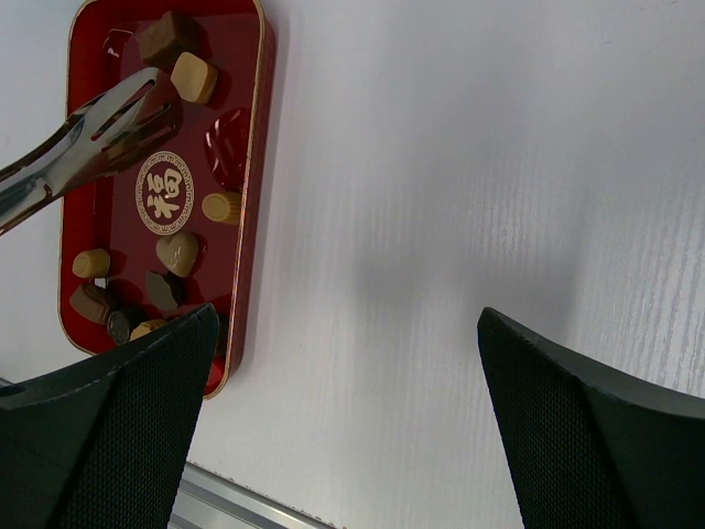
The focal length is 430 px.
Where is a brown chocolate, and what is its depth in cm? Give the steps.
Location: (165, 287)
Endpoints: (165, 274), (165, 311)
Apparent span = 311 - 274 = 37 px
True span ~ 2.3 cm
Depth = focal length * true span / apparent span = 430 * 2.3 / 37 = 26.7 cm
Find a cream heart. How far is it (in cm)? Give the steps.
Location: (177, 250)
Endpoints: (169, 269), (184, 232)
Apparent span = sqrt((184 - 169)**2 + (269 - 232)**2) = 40 px
True span ~ 2.5 cm
Depth = focal length * true span / apparent span = 430 * 2.5 / 40 = 26.9 cm
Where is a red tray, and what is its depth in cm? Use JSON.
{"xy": [104, 217], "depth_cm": 31.3}
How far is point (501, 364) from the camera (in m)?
0.127
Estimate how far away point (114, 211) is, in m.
0.307
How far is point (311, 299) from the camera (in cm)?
23.9
